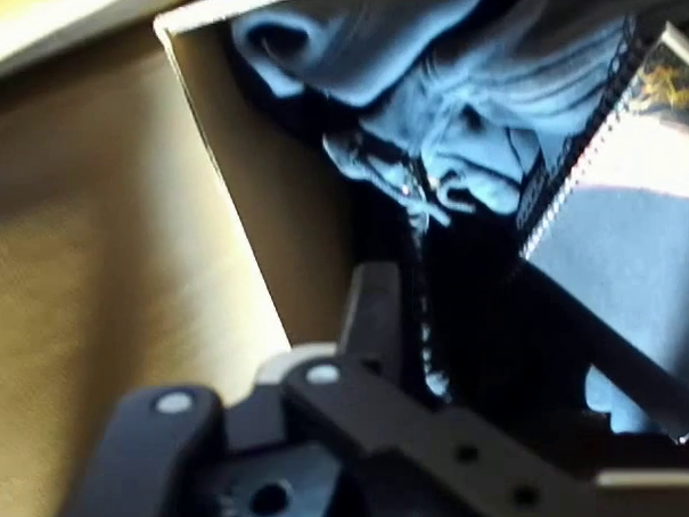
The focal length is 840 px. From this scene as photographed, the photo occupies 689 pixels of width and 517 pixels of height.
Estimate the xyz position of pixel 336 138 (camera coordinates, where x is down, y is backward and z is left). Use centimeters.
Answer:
(-6.4, -44.6, 0.4)

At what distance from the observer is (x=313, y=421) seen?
10.9cm

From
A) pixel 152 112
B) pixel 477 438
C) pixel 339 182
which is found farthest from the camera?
pixel 339 182

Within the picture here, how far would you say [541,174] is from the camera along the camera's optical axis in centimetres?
45.9

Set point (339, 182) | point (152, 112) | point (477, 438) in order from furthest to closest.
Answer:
1. point (339, 182)
2. point (152, 112)
3. point (477, 438)

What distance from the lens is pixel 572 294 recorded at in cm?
47.2

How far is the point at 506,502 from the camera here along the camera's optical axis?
84 mm

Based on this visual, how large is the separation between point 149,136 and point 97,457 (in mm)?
351

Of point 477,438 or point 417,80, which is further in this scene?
point 417,80

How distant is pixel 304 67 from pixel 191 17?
56 millimetres

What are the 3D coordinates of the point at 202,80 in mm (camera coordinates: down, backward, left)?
(-90, -430, 70)

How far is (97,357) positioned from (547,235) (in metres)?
0.24

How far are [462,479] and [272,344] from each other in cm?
40.5

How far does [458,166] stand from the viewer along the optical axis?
481 millimetres

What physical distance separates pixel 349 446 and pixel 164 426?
0.02 meters

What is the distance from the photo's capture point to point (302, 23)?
15.60 inches

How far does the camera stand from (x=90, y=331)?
426 millimetres

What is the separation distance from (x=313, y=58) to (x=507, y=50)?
0.308 ft

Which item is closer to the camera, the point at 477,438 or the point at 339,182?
the point at 477,438

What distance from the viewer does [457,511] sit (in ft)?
0.28

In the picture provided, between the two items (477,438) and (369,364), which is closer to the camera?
(477,438)

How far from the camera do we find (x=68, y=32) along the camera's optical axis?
0.41m

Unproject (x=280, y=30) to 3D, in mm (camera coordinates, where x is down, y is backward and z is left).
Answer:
(-112, -411, 30)
